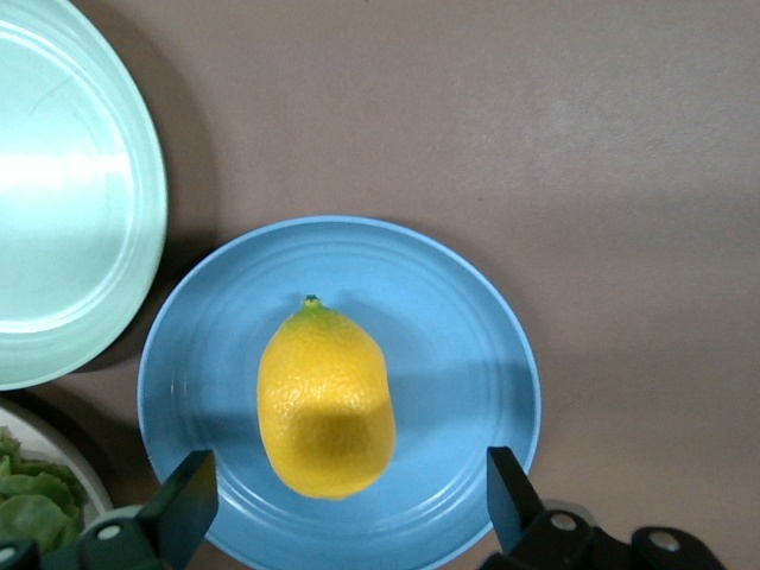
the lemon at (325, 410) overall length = 9 cm
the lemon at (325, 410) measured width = 6 cm
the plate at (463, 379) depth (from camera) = 24 cm
